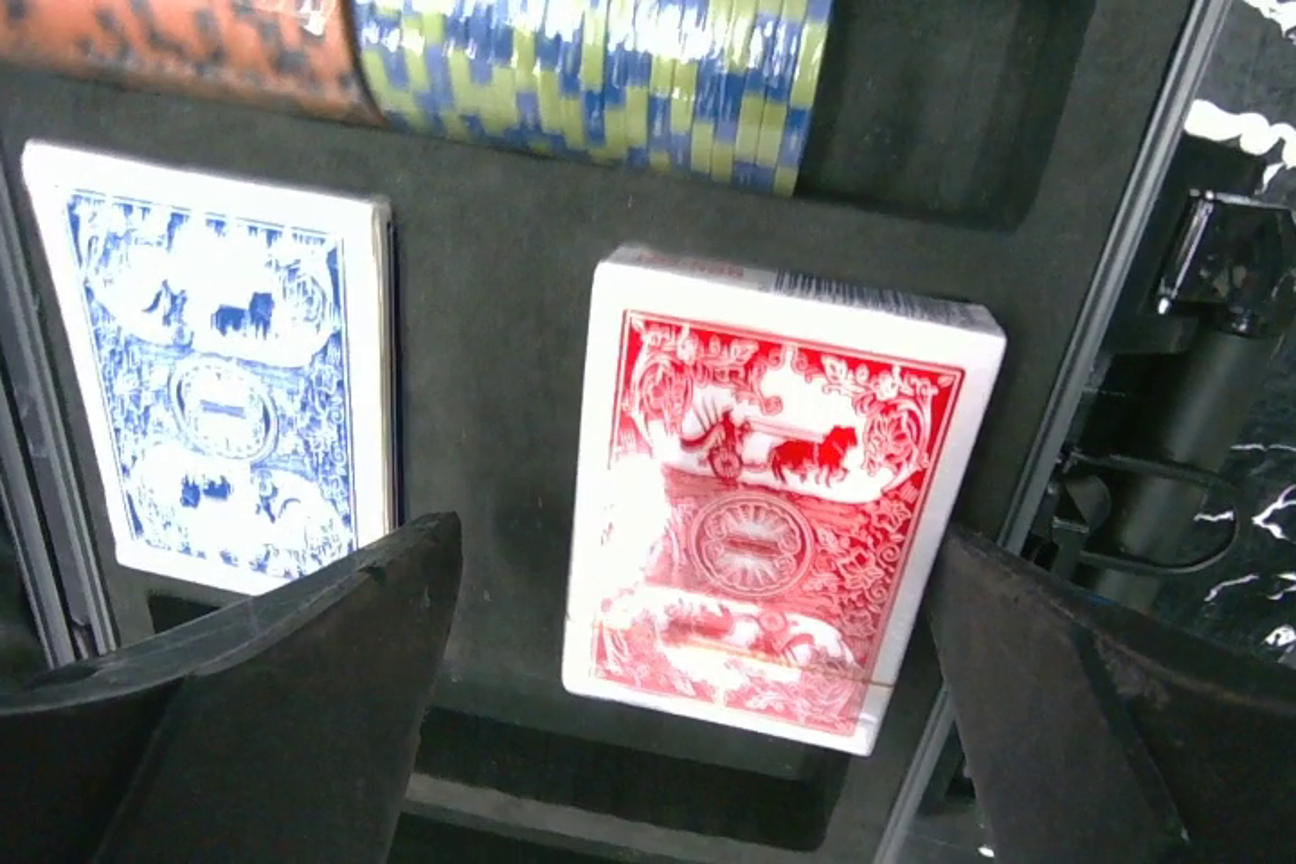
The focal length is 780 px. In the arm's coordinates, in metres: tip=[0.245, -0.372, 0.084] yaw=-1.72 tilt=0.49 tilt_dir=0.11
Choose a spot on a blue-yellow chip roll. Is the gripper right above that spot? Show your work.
Blue-yellow chip roll: at (602, 81)
Going straight down, the gripper lands at: (688, 531)
Gap right in the picture ~ -0.011 m
Gap up in the picture ~ 0.078 m
Picture right, in the arm's axes = (cos(yaw), sin(yaw)) = (cos(-1.72), sin(-1.72)) = (-0.149, -0.989)
Picture up, in the arm's axes = (-sin(yaw), cos(yaw)) = (0.989, -0.149)
Move = gap right * picture right + gap up * picture up = -0.011 * (-0.149, -0.989) + 0.078 * (0.989, -0.149) = (0.079, -0.001) m
Goal = tip + move = (0.245, -0.372) + (0.079, -0.001) = (0.324, -0.373) m
Distance to move = sqrt(0.079**2 + (-0.001)**2) = 0.079 m
Lined up (within 0.02 m)? 0.079 >= 0.02, so no
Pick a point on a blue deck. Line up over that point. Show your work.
Blue deck: at (224, 405)
Going straight down, the gripper lands at: (688, 531)
Gap right in the picture ~ -0.093 m
Gap up in the picture ~ 0.020 m
Picture right, in the arm's axes = (cos(yaw), sin(yaw)) = (cos(-1.72), sin(-1.72)) = (-0.149, -0.989)
Picture up, in the arm's axes = (-sin(yaw), cos(yaw)) = (0.989, -0.149)
Move = gap right * picture right + gap up * picture up = -0.093 * (-0.149, -0.989) + 0.020 * (0.989, -0.149) = (0.034, 0.089) m
Goal = tip + move = (0.245, -0.372) + (0.034, 0.089) = (0.279, -0.283) m
Distance to move = sqrt(0.034**2 + 0.089**2) = 0.095 m
Lined up before the move (within 0.02 m)? 0.095 >= 0.02, so no
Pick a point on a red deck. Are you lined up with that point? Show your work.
Red deck: at (782, 488)
Going straight down, the gripper lands at: (688, 531)
Gap right in the picture ~ 0.017 m
Gap up in the picture ~ 0.014 m
Picture right, in the arm's axes = (cos(yaw), sin(yaw)) = (cos(-1.72), sin(-1.72)) = (-0.149, -0.989)
Picture up, in the arm's axes = (-sin(yaw), cos(yaw)) = (0.989, -0.149)
Move = gap right * picture right + gap up * picture up = 0.017 * (-0.149, -0.989) + 0.014 * (0.989, -0.149) = (0.011, -0.019) m
Goal = tip + move = (0.245, -0.372) + (0.011, -0.019) = (0.256, -0.391) m
Distance to move = sqrt(0.011**2 + (-0.019)**2) = 0.022 m
Lined up (within 0.02 m)? 0.022 >= 0.02, so no
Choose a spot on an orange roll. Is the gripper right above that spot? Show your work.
Orange roll: at (168, 44)
Going straight down, the gripper lands at: (688, 531)
Gap right in the picture ~ -0.079 m
Gap up in the picture ~ 0.084 m
Picture right, in the arm's axes = (cos(yaw), sin(yaw)) = (cos(-1.72), sin(-1.72)) = (-0.149, -0.989)
Picture up, in the arm's axes = (-sin(yaw), cos(yaw)) = (0.989, -0.149)
Move = gap right * picture right + gap up * picture up = -0.079 * (-0.149, -0.989) + 0.084 * (0.989, -0.149) = (0.095, 0.066) m
Goal = tip + move = (0.245, -0.372) + (0.095, 0.066) = (0.340, -0.306) m
Distance to move = sqrt(0.095**2 + 0.066**2) = 0.116 m
Lined up (within 0.02 m)? 0.116 >= 0.02, so no
